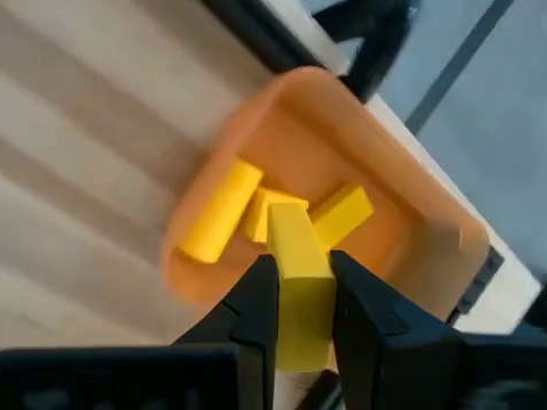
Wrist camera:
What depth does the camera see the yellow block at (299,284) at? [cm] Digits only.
8.7
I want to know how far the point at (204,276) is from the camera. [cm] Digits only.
24.6
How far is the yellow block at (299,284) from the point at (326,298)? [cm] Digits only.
0.8
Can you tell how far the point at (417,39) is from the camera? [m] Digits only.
1.425
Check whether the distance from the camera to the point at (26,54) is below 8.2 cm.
No
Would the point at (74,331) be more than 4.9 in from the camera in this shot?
Yes
